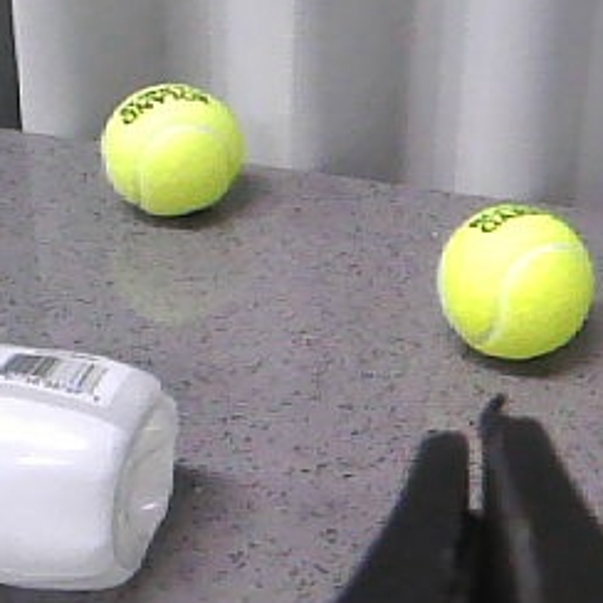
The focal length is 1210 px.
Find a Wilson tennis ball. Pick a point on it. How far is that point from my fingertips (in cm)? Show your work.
Where the fingertips would meet: pixel (493, 518), depth ~ 11.7 cm
Wilson tennis ball: pixel (169, 139), depth ~ 58.9 cm
Forward = object depth - fingertip depth = 58.9 - 11.7 = 47.2 cm
Right of the fingertips ~ -14.5 cm
Down from the fingertips ~ -5.3 cm
Straight-line distance = sqrt(forward**2 + right**2 + down**2) = sqrt(47.2**2 + (-14.5)**2 + (-5.3)**2) = 49.7 cm
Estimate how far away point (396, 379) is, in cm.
51.5
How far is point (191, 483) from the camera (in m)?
0.449
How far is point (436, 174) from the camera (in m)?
0.715
